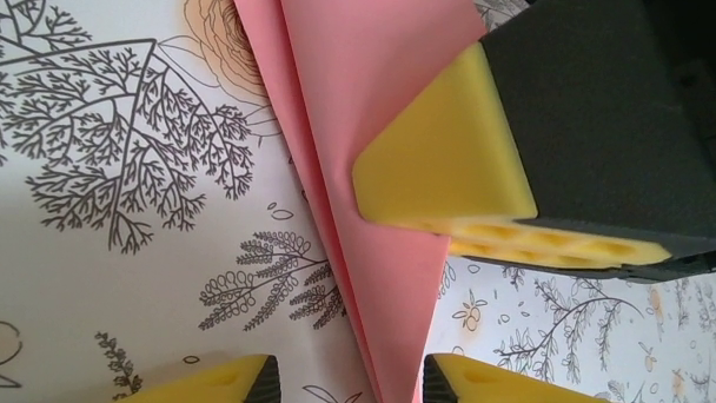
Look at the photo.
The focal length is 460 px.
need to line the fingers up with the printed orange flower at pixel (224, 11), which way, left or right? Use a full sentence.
Measured against the claw, the printed orange flower at pixel (224, 11) lies left.
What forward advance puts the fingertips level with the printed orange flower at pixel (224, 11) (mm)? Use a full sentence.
The forward offset of the printed orange flower at pixel (224, 11) from the gripper's fingertips along the tool axis is 58 mm.
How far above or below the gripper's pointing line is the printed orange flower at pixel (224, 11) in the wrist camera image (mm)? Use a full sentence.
In the wrist camera image, the vertical offset of the printed orange flower at pixel (224, 11) from the gripper's pointing line is 66 mm up.
